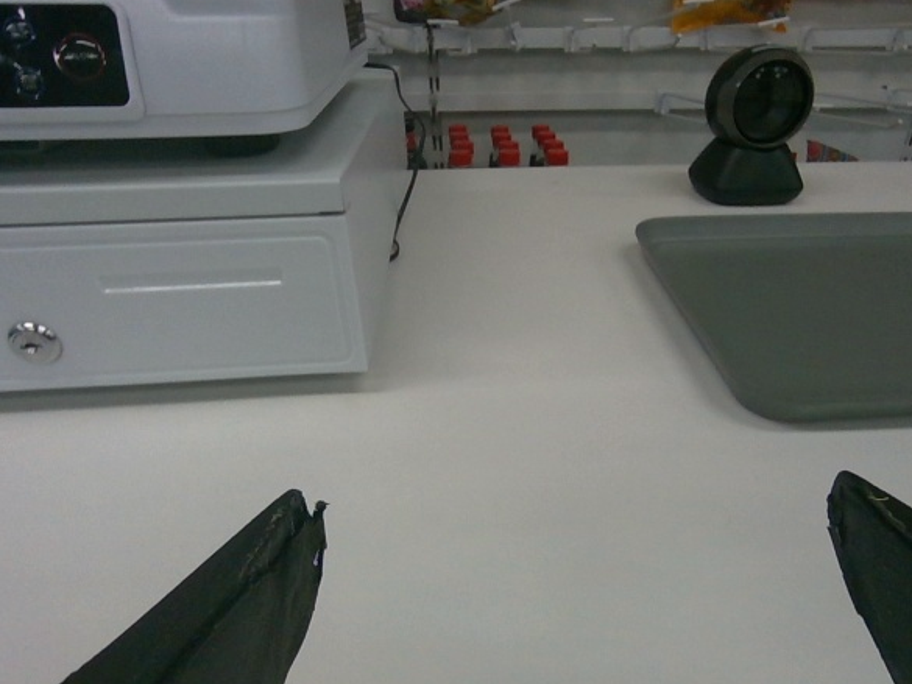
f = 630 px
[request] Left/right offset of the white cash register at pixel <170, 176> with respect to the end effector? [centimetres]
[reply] Left 15.3 centimetres.
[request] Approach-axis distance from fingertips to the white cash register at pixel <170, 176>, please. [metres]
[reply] 0.201 metres.
